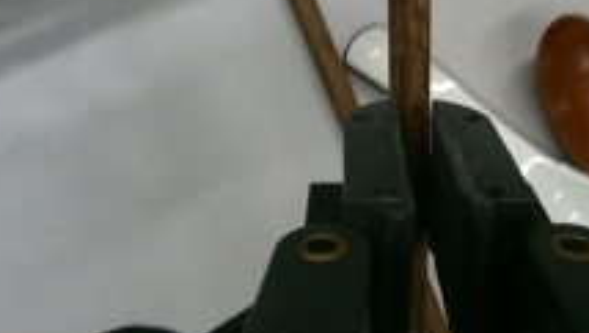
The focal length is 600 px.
Could you estimate how far the spot at pixel (474,304) is from the camera? Answer in centimeters. Return JSON.
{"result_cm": 7.7}
How much distance separates the camera from the spot at pixel (4,328)? Answer in centimeters. Return JSON.
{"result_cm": 15.3}
Is the spot at pixel (323,147) less than 20 centimetres away from where the picture was taken? Return JSON.
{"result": true}
How far back from the lens is the spot at pixel (579,136)? Answer in centimeters. Return JSON.
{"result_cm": 16.4}
Is the spot at pixel (576,17) more distant from the camera than 10 centimetres? Return JSON.
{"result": true}
What's the distance to the spot at pixel (361,34) from the camera position? Answer in centimeters. Return JSON.
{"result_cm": 17.7}
